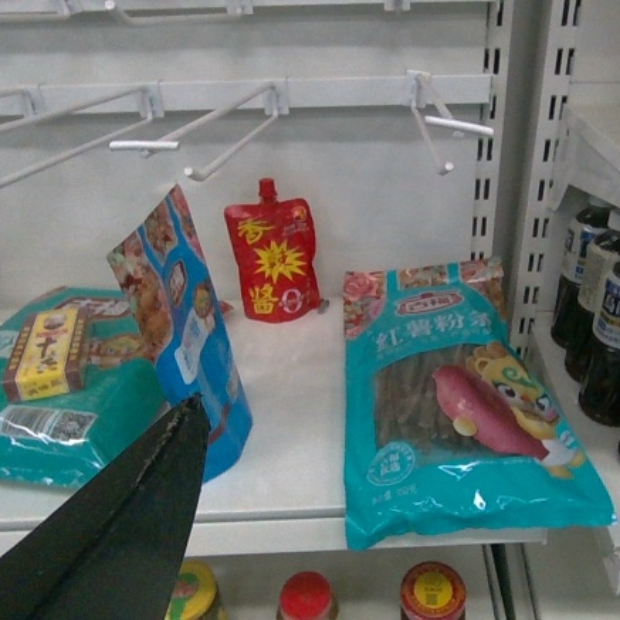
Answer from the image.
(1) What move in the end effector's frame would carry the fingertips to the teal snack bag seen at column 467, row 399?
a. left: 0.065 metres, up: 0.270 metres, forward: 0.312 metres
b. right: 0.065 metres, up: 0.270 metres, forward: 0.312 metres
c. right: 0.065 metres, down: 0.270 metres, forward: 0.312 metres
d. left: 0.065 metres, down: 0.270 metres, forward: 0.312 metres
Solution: c.
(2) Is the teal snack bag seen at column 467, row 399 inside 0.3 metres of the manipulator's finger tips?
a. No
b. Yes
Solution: a.
